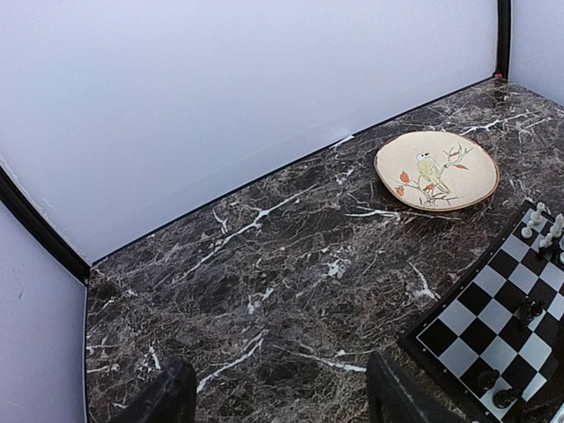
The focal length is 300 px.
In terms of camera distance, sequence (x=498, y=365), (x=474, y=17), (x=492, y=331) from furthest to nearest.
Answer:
(x=474, y=17) → (x=492, y=331) → (x=498, y=365)

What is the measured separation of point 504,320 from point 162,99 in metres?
0.546

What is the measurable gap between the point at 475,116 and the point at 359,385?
1.847ft

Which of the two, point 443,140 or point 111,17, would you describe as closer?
point 111,17

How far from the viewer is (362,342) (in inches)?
11.73

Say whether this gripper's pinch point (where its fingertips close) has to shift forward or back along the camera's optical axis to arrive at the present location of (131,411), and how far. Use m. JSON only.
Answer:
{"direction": "back", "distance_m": 0.033}

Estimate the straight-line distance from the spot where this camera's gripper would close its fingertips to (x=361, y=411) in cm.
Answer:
22.4

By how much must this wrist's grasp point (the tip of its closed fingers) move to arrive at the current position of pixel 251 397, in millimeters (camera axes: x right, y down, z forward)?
(-28, 146, 193)

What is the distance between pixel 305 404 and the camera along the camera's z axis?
10.46 inches

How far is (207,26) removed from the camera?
0.393m

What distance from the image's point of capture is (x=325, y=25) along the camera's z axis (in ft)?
1.476

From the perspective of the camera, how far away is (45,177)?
421mm

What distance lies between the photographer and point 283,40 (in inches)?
17.56

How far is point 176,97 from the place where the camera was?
1.448ft

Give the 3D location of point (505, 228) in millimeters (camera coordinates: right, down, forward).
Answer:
(299, 21, 314)

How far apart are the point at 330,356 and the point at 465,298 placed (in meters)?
0.162

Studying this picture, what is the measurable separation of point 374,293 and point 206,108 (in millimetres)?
376

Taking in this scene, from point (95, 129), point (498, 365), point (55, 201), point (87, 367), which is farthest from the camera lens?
point (55, 201)

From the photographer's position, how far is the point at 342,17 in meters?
0.450

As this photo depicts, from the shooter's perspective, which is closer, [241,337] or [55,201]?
[241,337]

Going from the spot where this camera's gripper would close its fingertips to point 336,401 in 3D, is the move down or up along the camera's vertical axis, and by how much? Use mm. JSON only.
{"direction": "down", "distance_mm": 136}

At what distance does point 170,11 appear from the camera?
0.359m

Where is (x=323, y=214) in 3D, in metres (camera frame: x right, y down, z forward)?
(0.073, 0.003, 0.448)

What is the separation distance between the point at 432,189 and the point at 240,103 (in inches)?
13.28

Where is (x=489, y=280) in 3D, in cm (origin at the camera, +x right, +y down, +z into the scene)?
(24.3, 7.7, 27.8)

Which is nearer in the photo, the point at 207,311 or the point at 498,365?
the point at 498,365

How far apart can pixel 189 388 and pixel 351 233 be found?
35.6 cm
